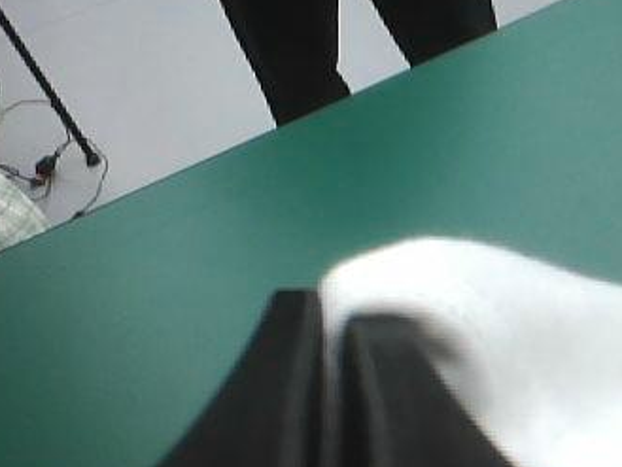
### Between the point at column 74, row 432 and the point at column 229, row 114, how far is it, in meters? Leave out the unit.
1.45

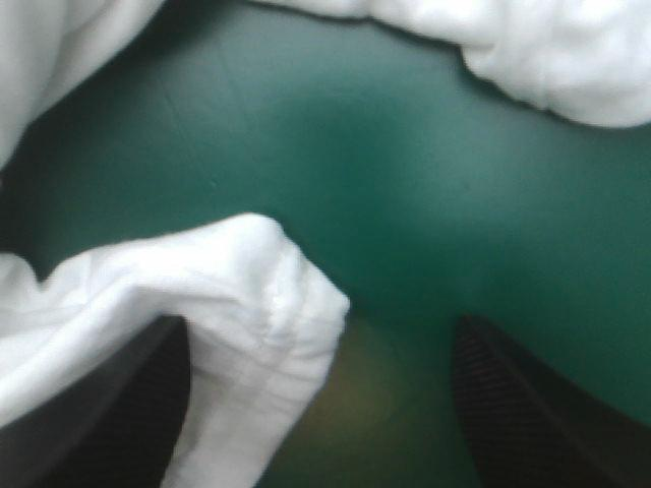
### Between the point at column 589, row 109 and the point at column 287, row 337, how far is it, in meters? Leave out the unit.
0.08

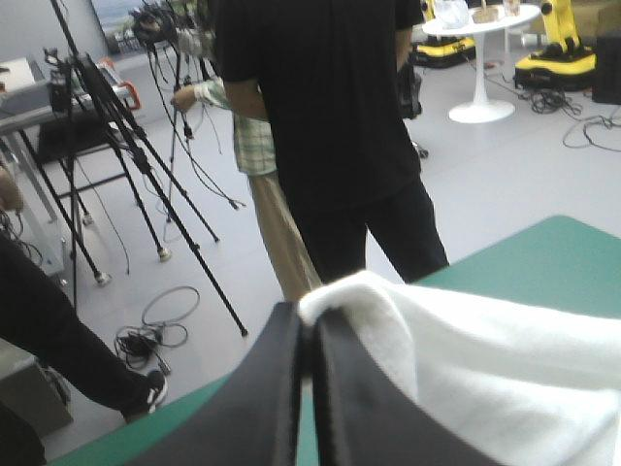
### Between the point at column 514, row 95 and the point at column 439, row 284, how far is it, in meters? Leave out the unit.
3.41

